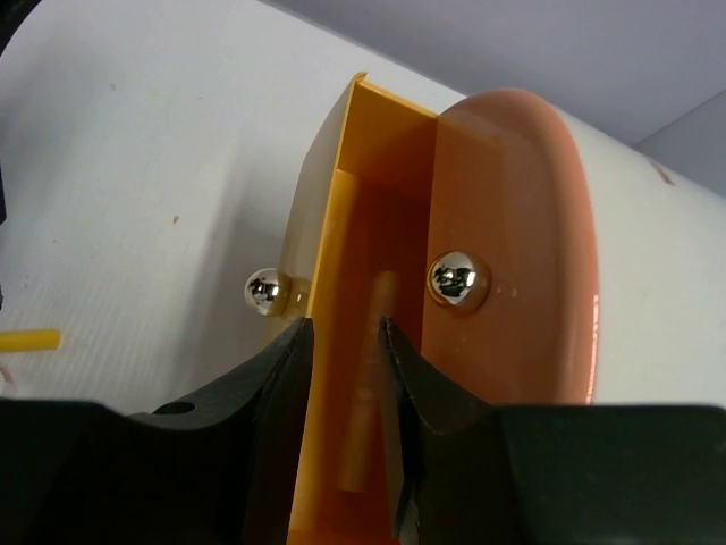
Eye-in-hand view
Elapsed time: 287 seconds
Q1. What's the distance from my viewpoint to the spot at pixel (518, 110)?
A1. 0.169 m.

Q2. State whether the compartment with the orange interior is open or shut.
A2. It is open.

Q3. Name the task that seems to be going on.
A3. Placing or picking up a stick in a drawer

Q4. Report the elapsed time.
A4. 287 seconds

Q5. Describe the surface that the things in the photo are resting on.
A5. They are on a plain white or light grey surface.

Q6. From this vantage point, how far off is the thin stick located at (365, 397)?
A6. 0.246 m.

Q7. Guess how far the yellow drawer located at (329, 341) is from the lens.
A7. 0.250 m.

